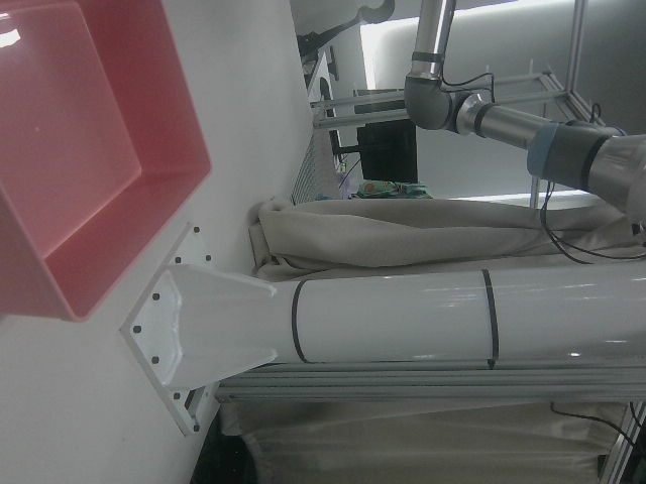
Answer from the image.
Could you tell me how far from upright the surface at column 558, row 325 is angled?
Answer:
0 degrees
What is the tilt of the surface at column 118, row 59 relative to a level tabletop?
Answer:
89 degrees
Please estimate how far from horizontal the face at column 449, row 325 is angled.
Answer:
89 degrees
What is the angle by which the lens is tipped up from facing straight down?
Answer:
78 degrees
